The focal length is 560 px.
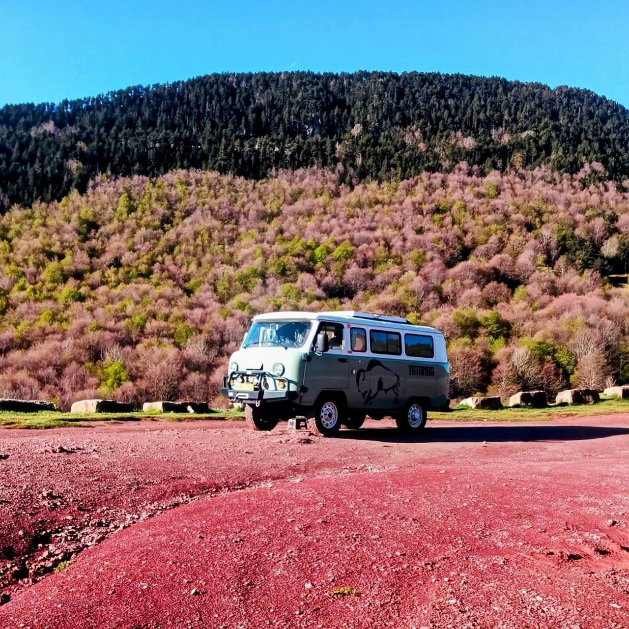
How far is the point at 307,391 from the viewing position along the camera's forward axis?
12.0 meters

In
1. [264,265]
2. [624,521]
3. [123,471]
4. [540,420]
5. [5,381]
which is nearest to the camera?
[624,521]

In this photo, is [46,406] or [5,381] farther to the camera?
[5,381]

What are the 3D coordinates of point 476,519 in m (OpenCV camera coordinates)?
(1.59, 2.01, 5.52)

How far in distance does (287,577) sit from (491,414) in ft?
66.0

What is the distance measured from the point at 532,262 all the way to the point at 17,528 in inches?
3144

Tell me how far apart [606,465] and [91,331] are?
193 ft

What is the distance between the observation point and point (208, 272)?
3088 inches

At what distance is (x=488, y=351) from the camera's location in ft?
167

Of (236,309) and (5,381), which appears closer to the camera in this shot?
(5,381)

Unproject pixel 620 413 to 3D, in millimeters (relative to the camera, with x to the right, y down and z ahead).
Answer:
(11872, 3837, 21797)

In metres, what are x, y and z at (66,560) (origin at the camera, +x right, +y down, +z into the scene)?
(-1.97, 1.95, 4.46)

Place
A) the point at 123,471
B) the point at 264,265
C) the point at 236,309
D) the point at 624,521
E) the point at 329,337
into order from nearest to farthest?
the point at 624,521 < the point at 123,471 < the point at 329,337 < the point at 236,309 < the point at 264,265

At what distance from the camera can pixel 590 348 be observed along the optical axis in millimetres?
44625

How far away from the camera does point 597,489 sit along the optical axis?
700cm

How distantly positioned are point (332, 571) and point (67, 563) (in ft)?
6.81

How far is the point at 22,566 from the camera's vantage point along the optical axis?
14.2ft

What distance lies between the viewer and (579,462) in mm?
9531

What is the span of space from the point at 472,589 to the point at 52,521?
376 cm

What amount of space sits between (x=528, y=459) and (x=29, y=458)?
806 cm

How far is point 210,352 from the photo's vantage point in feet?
181

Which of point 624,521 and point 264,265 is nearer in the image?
point 624,521

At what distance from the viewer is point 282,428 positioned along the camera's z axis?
14.0 meters
